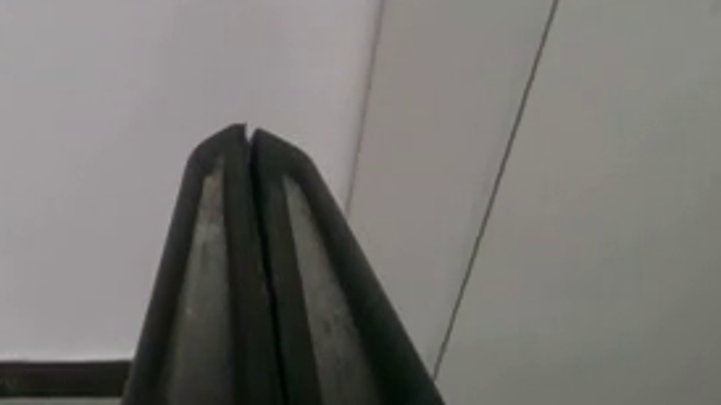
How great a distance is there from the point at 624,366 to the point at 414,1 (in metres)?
0.326

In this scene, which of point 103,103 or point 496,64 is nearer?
point 496,64

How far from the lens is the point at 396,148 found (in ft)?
2.494

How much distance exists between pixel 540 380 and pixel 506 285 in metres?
0.128

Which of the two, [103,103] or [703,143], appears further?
[103,103]

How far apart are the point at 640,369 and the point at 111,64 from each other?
518 mm

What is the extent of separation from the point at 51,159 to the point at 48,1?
0.589 feet

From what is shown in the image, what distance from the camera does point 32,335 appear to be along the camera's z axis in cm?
100.7

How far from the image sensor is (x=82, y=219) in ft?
2.959

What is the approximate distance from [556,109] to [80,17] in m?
0.440

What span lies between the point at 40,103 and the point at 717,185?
0.571m

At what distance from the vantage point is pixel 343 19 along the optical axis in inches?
31.57

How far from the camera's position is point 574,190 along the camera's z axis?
0.573 m

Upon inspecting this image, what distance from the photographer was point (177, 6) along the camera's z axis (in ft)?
2.498

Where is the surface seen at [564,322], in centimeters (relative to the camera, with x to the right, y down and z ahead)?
(14.2, 8.7, 66.6)

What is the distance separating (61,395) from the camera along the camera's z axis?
1077 mm

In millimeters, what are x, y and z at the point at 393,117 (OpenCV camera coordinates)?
(24, -73, 758)

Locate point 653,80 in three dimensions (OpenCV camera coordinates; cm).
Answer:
(16.0, -6.9, 52.7)

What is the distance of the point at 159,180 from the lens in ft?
2.894

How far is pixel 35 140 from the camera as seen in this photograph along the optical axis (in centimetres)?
82.3
